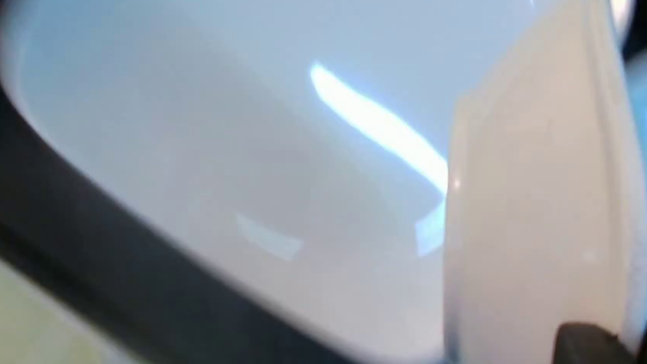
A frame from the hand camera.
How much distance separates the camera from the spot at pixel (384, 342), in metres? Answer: Approximately 0.337 metres
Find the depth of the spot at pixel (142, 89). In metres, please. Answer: Approximately 0.337 metres
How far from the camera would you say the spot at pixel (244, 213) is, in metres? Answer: Approximately 0.337 metres
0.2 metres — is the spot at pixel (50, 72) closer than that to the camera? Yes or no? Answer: No
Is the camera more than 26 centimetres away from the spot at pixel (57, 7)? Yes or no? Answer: Yes
